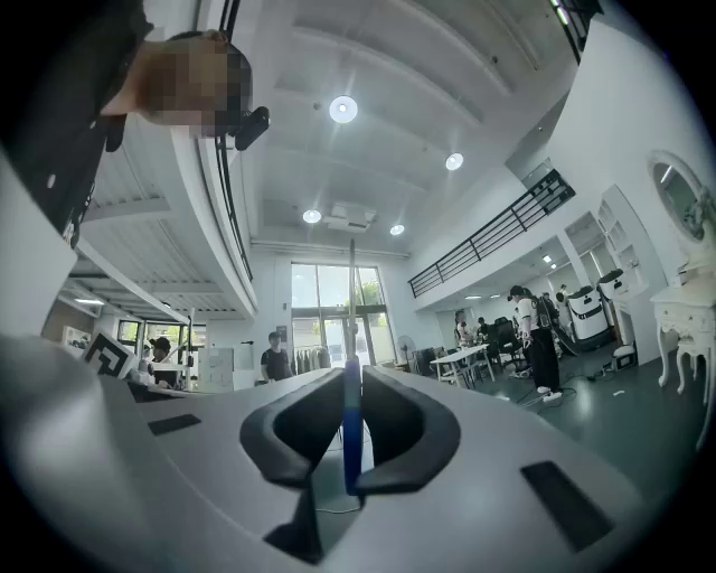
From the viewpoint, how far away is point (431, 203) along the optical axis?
5857mm

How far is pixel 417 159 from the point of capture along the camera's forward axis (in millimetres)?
4347

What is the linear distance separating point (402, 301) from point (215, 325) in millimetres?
6498

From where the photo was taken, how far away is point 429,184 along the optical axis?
5.196 meters

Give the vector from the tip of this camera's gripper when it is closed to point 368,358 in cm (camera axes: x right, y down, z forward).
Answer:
(48.3, 255.5, 540.2)

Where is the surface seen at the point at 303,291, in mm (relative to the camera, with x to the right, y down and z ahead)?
(-1745, 289, 5616)

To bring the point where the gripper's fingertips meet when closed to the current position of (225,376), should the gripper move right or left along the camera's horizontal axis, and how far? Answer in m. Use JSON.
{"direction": "left", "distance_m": 3.120}

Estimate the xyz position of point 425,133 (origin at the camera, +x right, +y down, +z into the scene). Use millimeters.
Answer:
(2009, -4237, 3642)

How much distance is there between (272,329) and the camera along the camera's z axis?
453.8 cm

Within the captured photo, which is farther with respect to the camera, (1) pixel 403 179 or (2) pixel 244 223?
(1) pixel 403 179

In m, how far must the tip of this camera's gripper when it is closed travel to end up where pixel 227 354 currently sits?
4.901

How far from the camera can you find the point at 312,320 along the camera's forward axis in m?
5.338

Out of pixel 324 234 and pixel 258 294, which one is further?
pixel 324 234

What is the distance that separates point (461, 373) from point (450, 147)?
6.057 meters

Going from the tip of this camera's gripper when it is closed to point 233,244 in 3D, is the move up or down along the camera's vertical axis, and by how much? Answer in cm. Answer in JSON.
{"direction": "up", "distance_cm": 60.8}

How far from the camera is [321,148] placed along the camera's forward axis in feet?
12.253

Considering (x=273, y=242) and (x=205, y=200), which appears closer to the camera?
(x=205, y=200)

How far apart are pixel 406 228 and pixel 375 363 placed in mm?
5664

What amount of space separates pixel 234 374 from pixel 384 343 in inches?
189.79

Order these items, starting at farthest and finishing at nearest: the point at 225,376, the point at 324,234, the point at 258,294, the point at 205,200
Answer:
1. the point at 324,234
2. the point at 258,294
3. the point at 225,376
4. the point at 205,200

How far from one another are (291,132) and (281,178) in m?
1.359

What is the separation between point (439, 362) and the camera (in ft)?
8.725

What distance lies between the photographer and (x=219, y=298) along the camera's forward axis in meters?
3.393

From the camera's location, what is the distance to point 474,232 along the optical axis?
449.8 centimetres

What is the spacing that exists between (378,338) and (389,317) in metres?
0.906

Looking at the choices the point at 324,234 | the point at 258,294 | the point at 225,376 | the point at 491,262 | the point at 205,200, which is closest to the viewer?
the point at 205,200

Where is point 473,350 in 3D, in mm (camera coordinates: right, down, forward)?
(2200, 1255, 2620)
